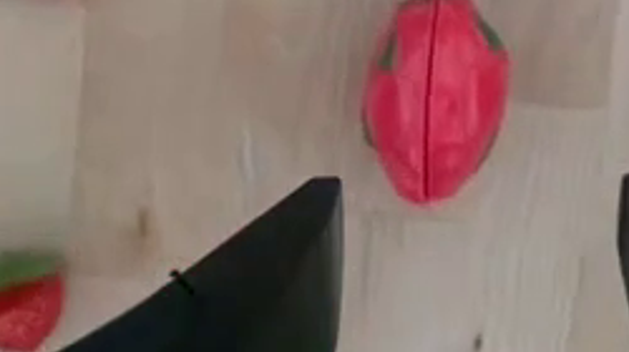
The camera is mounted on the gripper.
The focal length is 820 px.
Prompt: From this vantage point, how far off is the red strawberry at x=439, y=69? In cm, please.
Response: The z-distance from the camera to the red strawberry at x=439, y=69 is 25.2 cm.

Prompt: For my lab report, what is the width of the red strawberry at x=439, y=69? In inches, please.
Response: The true width of the red strawberry at x=439, y=69 is 1.7 in.

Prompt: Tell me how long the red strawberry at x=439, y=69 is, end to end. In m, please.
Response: In the real world, the longest dimension of the red strawberry at x=439, y=69 is about 0.066 m.

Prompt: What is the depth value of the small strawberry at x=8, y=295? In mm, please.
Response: In camera coordinates, the small strawberry at x=8, y=295 has a depth of 264 mm.

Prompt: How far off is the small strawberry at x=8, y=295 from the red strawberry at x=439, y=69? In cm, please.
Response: The vector from the red strawberry at x=439, y=69 to the small strawberry at x=8, y=295 has a length of 15.8 cm.

